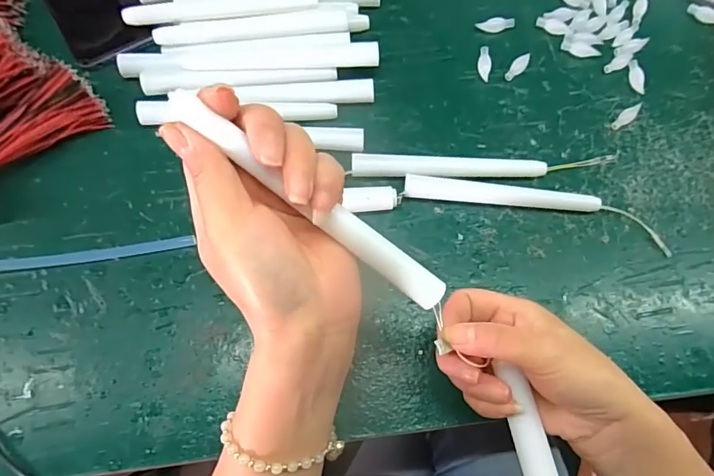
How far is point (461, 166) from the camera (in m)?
0.362
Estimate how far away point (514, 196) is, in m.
0.360
